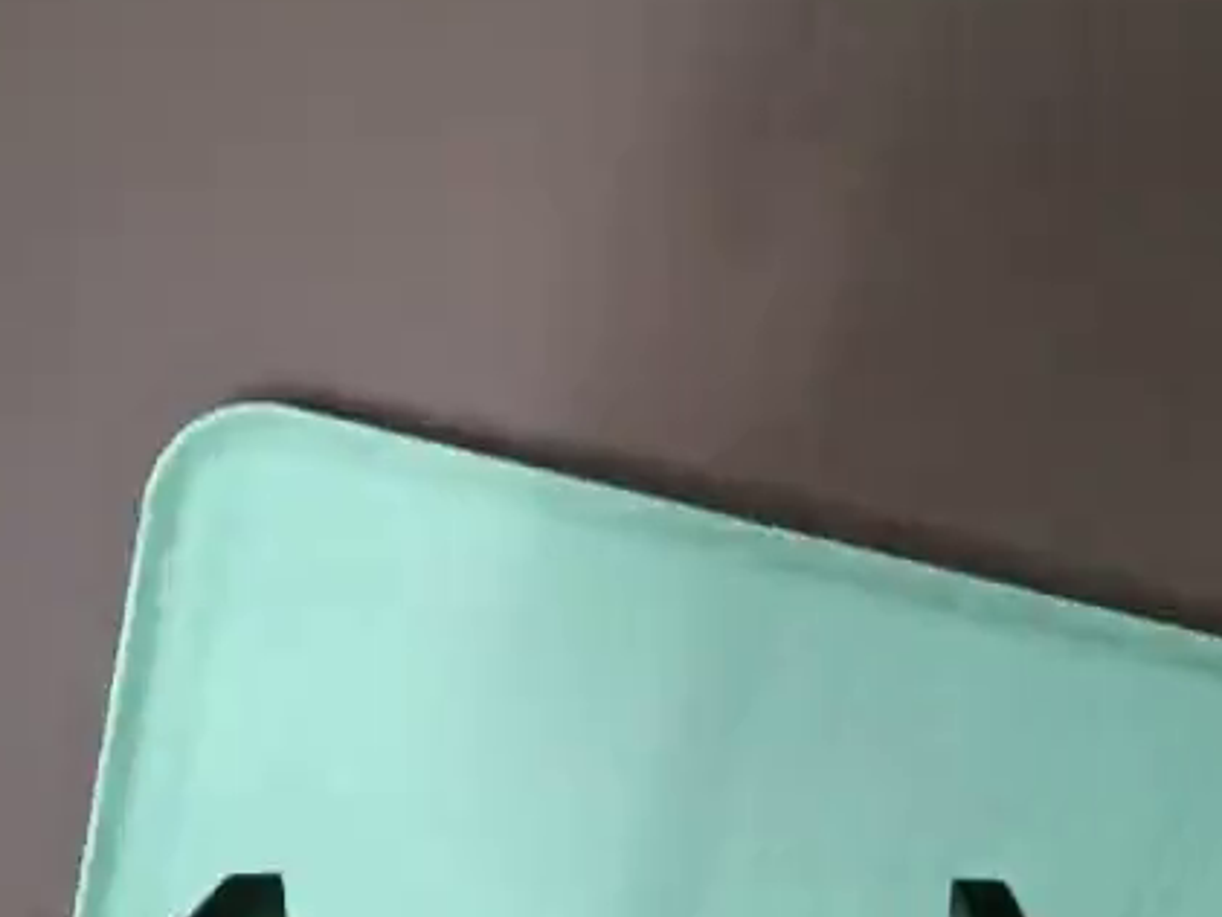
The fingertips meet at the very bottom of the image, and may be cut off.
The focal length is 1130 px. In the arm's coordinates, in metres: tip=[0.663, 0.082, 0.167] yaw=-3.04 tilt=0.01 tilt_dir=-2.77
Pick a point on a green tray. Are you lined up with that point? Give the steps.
Green tray: at (616, 782)
Spot straight below the gripper: (659, 638)
Offset right in the picture ≈ -0.012 m
Offset up in the picture ≈ -0.043 m
Picture right, in the arm's axes = (cos(yaw), sin(yaw)) = (cos(-3.04), sin(-3.04)) = (-0.995, -0.101)
Picture up, in the arm's axes = (-sin(yaw), cos(yaw)) = (0.101, -0.995)
Move = offset right × picture right + offset up × picture up = -0.012 × (-0.995, -0.101) + (-0.043) × (0.101, -0.995) = (0.008, 0.044) m
Goal = tip + move = (0.663, 0.082) + (0.008, 0.044) = (0.671, 0.126) m
Length of the move = √(0.008² + 0.044²) = 0.045 m
Lined up (within 0.02 m)? 0.045 ≥ 0.02, so no
